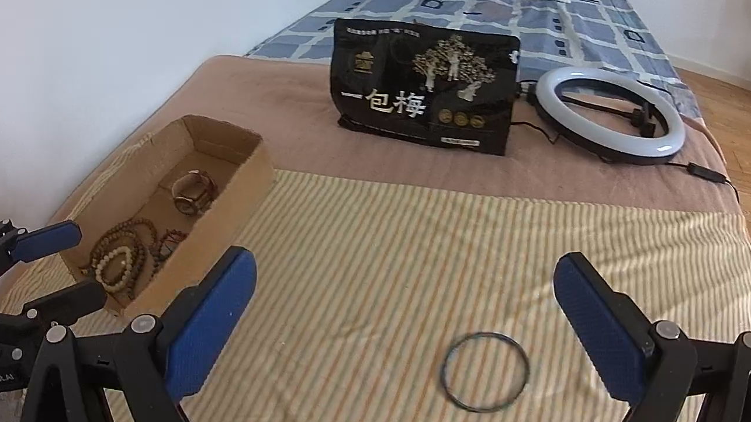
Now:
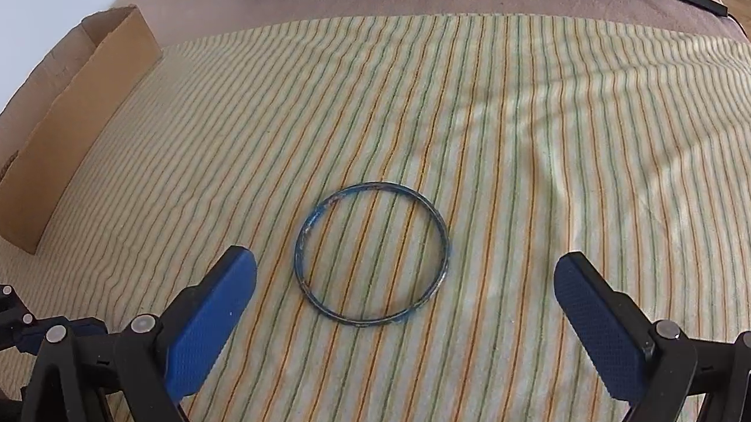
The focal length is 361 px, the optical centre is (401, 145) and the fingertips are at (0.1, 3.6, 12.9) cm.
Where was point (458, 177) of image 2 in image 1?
[534, 330]
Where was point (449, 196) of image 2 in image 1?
[530, 341]
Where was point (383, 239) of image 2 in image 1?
[493, 366]
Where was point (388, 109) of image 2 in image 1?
[492, 281]
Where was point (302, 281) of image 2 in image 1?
[447, 389]
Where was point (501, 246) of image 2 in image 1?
[555, 369]
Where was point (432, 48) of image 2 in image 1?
[516, 232]
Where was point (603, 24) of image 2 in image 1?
[629, 211]
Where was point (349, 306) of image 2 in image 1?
[475, 402]
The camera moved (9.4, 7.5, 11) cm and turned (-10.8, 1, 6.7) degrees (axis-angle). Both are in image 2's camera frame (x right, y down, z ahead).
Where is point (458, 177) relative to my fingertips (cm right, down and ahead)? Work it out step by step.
Same point in image 1: (534, 330)
Lens distortion: too large to triangulate
Depth by eye ≈ 17.5 cm
Right of the camera = (x − centre x) × depth / focal length = (458 − 401) × 17.5 / 361 = 2.8 cm
Down from the camera = (y − centre y) × depth / focal length = (177 − 145) × 17.5 / 361 = 1.6 cm
From the fingertips = (right, down, depth) − fingertips = (2.8, 1.6, 17.5) − (0.1, 3.6, 12.9) = (2.7, -2.0, 4.6) cm
Between the fingers? no
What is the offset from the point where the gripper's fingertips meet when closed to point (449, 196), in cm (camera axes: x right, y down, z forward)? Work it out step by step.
Same point in image 1: (530, 341)
Lens distortion: too large to triangulate
Depth by eye ≈ 16.9 cm
Right of the camera = (x − centre x) × depth / focal length = (449 − 401) × 16.9 / 361 = 2.2 cm
Down from the camera = (y − centre y) × depth / focal length = (196 − 145) × 16.9 / 361 = 2.4 cm
From the fingertips = (right, down, depth) − fingertips = (2.2, 2.4, 16.9) − (0.1, 3.6, 12.9) = (2.1, -1.2, 4.0) cm
Between the fingers? no
